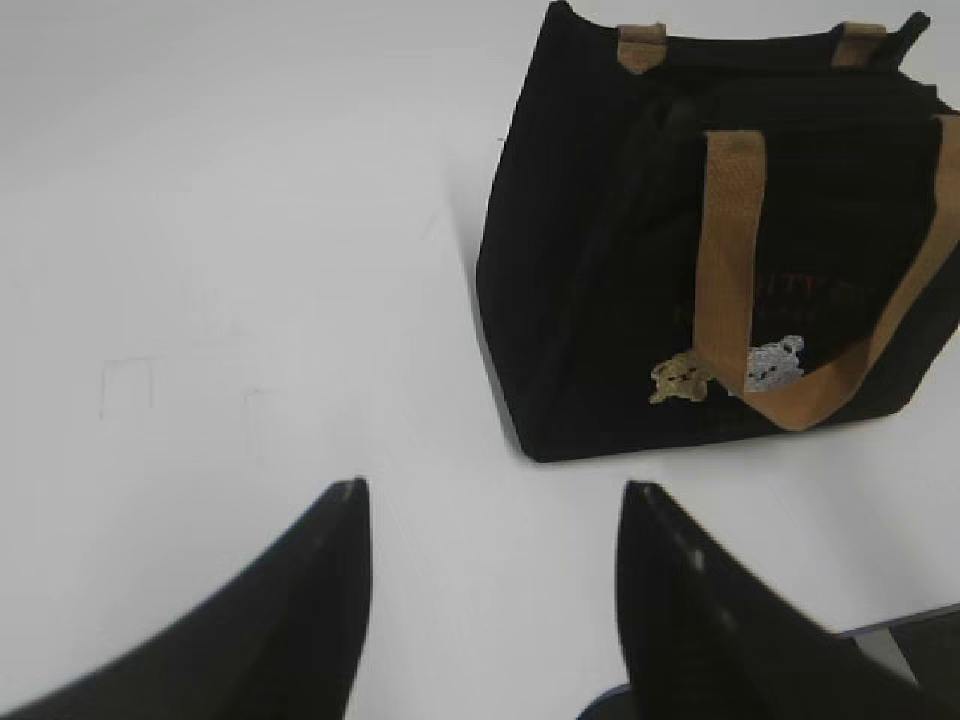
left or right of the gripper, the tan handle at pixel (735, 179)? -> right
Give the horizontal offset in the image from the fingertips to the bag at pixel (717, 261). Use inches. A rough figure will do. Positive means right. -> +4
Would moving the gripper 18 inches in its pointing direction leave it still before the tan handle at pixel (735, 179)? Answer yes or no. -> No.
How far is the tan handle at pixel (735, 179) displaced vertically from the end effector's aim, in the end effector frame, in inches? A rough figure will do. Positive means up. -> +1
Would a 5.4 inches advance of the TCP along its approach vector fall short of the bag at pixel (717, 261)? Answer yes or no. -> Yes.
